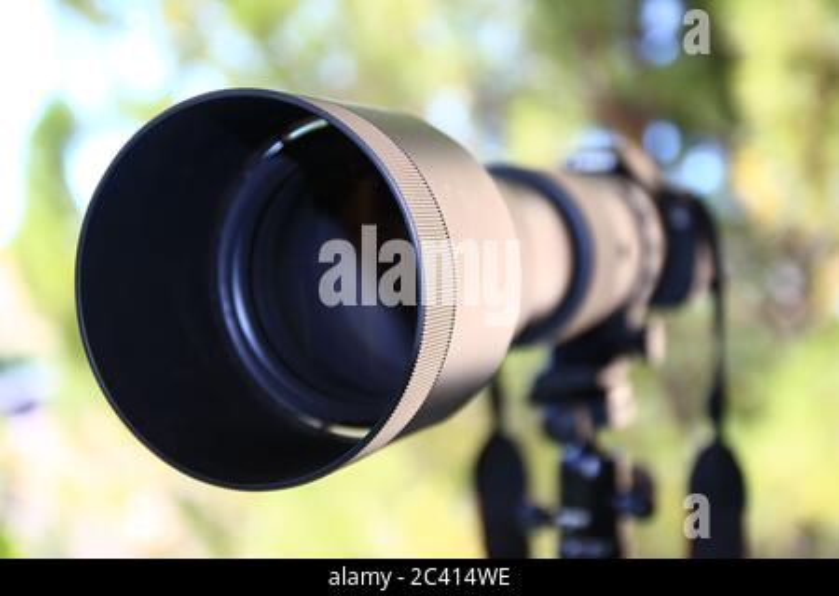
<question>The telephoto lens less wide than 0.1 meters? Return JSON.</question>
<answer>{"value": false}</answer>
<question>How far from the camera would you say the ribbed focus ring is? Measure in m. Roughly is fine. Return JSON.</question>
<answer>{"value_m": 0.50}</answer>
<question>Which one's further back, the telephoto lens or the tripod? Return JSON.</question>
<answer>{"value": "tripod"}</answer>
